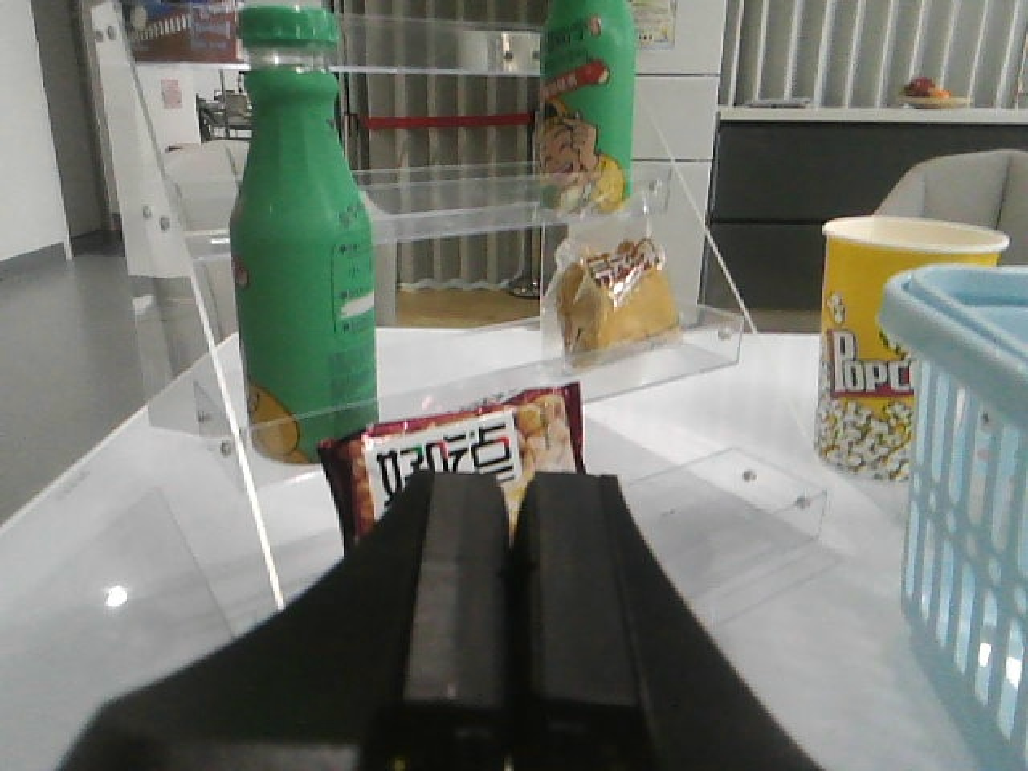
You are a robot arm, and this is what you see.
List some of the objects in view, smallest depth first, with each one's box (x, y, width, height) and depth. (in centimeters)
1. green bottle: [230, 6, 147, 457], 35.4 cm
2. light blue plastic basket: [879, 265, 149, 504], 35.5 cm
3. packaged bread: [320, 382, 263, 166], 39.4 cm
4. packaged bread: [554, 238, 125, 115], 49.4 cm
5. green bottle: [540, 0, 96, 210], 51.7 cm
6. yellow popcorn bucket: [816, 215, 193, 265], 57.2 cm
7. gray chair: [875, 149, 153, 114], 157.4 cm

